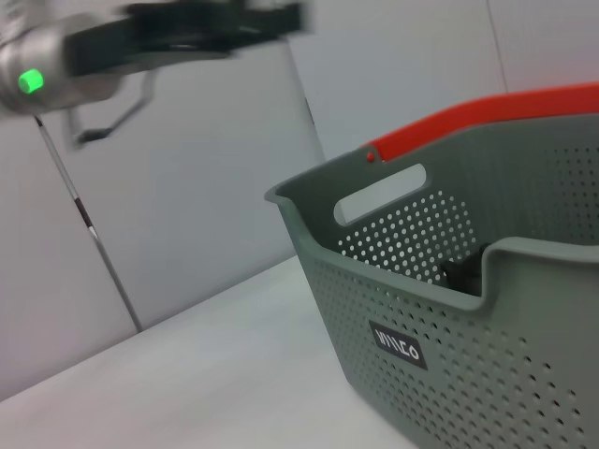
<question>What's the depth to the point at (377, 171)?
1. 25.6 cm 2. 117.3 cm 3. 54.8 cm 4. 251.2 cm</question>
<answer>3. 54.8 cm</answer>
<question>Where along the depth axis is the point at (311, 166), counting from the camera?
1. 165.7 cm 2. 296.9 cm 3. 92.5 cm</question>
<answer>3. 92.5 cm</answer>
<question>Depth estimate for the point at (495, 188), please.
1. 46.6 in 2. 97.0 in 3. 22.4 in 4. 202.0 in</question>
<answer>3. 22.4 in</answer>
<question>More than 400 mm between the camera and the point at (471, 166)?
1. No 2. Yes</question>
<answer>2. Yes</answer>
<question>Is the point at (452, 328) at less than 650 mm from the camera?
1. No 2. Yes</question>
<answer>2. Yes</answer>
